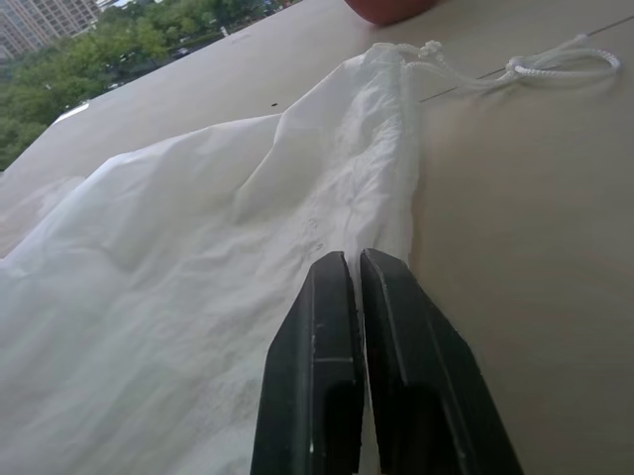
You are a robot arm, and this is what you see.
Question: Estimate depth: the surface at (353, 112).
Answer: 15.7cm

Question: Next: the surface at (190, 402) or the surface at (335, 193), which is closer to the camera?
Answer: The surface at (190, 402)

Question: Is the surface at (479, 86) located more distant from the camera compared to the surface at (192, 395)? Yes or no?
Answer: Yes

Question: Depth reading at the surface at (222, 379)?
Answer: 11.3cm

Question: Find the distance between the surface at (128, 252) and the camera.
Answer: 17.5cm

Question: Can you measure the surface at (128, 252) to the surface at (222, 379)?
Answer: 9.1cm

